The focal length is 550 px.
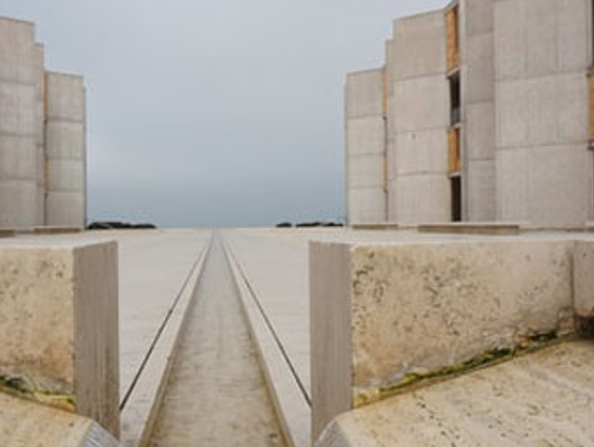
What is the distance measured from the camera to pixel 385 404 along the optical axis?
246 cm

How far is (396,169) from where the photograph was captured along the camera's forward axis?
1070 inches

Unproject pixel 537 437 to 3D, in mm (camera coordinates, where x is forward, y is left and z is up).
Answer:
(2050, -811, -738)

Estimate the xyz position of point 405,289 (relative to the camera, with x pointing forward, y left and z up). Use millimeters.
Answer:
(2548, -463, -293)

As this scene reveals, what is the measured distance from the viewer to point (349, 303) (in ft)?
8.26

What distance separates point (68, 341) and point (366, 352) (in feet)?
4.35

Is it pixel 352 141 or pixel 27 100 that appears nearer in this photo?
pixel 27 100

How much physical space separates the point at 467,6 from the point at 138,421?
72.1ft

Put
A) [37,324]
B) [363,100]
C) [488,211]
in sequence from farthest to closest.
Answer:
[363,100], [488,211], [37,324]

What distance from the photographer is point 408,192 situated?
26.4m

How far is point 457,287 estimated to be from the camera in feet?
8.63

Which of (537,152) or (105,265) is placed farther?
(537,152)

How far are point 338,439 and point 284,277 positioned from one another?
937 cm

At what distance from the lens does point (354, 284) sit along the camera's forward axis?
250cm

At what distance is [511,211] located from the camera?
18.9 meters

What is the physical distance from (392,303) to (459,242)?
1.54 feet

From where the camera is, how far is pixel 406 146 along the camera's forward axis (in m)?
26.5

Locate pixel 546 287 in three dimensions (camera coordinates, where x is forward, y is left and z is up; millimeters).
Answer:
(2800, -1144, -303)

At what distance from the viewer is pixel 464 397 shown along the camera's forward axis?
7.94 ft

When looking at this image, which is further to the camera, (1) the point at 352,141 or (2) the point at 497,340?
(1) the point at 352,141

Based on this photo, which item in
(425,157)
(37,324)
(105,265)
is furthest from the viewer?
(425,157)

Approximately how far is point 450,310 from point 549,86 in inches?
697

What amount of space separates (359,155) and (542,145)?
17136mm
